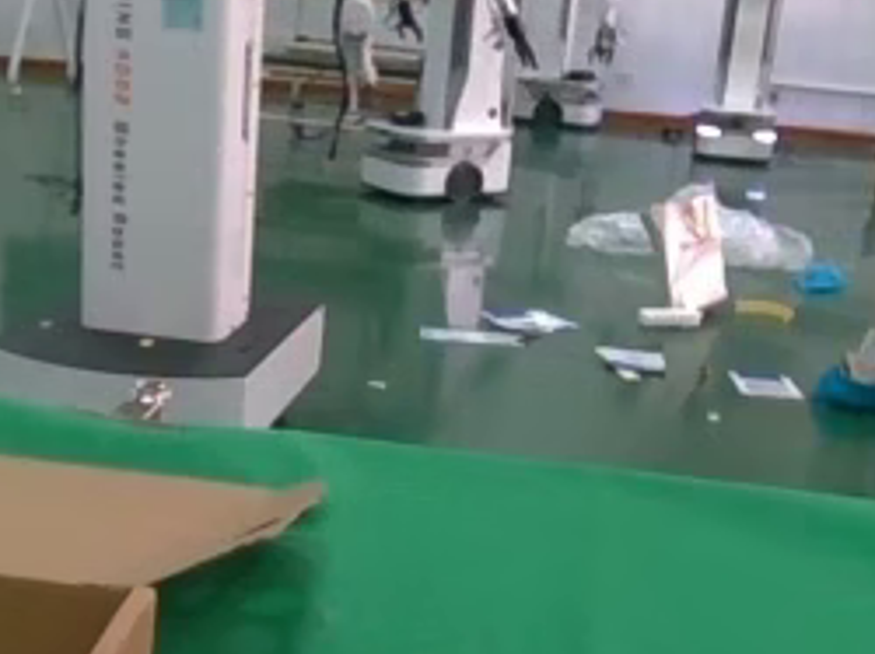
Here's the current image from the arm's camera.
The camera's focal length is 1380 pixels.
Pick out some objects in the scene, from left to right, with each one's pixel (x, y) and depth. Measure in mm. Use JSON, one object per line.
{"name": "clear plastic bag", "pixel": [621, 232], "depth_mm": 5151}
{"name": "clear plastic bag", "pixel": [747, 239], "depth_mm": 4875}

